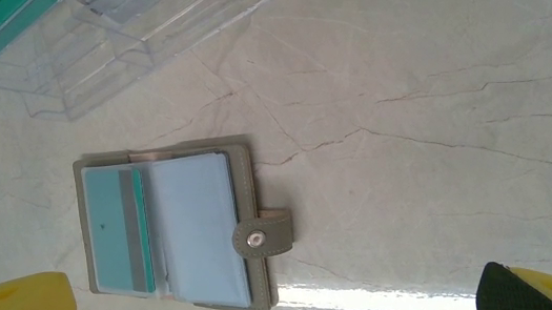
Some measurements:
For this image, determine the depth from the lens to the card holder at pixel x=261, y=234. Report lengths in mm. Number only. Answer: 219
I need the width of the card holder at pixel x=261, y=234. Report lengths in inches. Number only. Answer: 4.2
